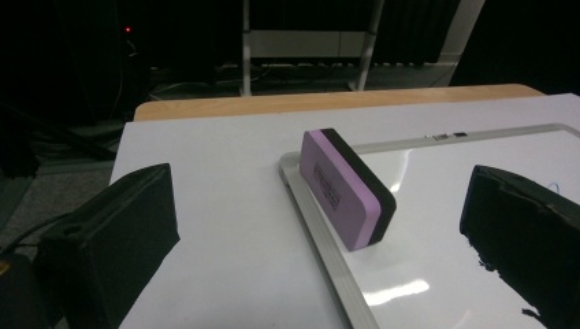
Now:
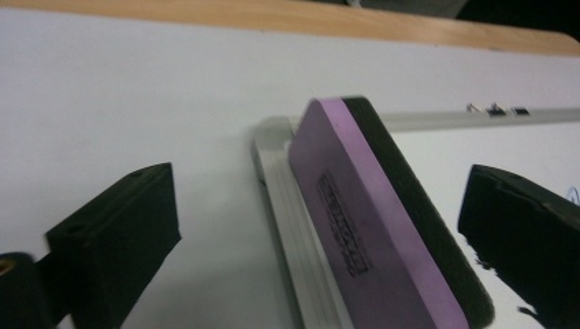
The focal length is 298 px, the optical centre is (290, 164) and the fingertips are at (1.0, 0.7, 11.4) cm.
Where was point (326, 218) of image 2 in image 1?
[319, 189]
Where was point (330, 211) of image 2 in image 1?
[320, 183]
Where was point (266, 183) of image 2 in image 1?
[289, 185]
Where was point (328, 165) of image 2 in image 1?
[316, 160]
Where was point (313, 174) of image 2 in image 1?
[310, 168]
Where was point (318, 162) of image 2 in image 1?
[311, 161]
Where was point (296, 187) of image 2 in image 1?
[305, 183]
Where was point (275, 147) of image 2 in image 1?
[292, 166]
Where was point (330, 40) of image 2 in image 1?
[323, 112]
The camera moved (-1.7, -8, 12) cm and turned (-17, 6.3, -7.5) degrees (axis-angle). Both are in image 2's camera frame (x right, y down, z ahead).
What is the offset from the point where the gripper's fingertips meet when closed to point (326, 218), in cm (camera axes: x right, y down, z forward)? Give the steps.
In image 1: (319, 189)
Lens distortion: small
With the camera's turn undone = (319, 189) rotated by (17, -6.3, 7.5) degrees = (289, 101)
Parallax in y = 101 - 218 = -117 px
Pixels from centre = 101 - 164 = -63 px
Depth = (focal length × move down - pixels from centre × move ahead) / parallax = (298 × (-8) - (-63) × 12) / (-117) = (-2384 - (-756)) / (-117) = -1628 / (-117) = 13.9 cm
Right of the camera = (x - centre x) × depth / focal length = (326 - 290) × 13.9 / 298 = 1.7 cm
Down from the camera = (y - centre y) × depth / focal length = (218 - 164) × 13.9 / 298 = 2.5 cm
Offset = (right, down, depth) - fingertips = (1.7, 2.5, 13.9) - (1.0, 0.7, 11.4) = (0.7, 1.8, 2.5) cm
Would the fingertips close on that exact spot? no
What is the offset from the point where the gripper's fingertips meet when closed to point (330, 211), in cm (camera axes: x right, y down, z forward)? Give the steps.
In image 1: (320, 183)
Lens distortion: small
With the camera's turn undone = (320, 183) rotated by (17, -6.3, 7.5) degrees = (290, 95)
Parallax in y = 95 - 211 = -116 px
Pixels from centre = 95 - 164 = -69 px
Depth = (focal length × move down - pixels from centre × move ahead) / parallax = (298 × (-8) - (-69) × 12) / (-116) = (-2384 - (-828)) / (-116) = -1556 / (-116) = 13.4 cm
Right of the camera = (x - centre x) × depth / focal length = (330 - 290) × 13.4 / 298 = 1.8 cm
Down from the camera = (y - centre y) × depth / focal length = (211 - 164) × 13.4 / 298 = 2.1 cm
Offset = (right, down, depth) - fingertips = (1.8, 2.1, 13.4) - (1.0, 0.7, 11.4) = (0.8, 1.4, 2.0) cm
Would the fingertips close on that exact spot? no
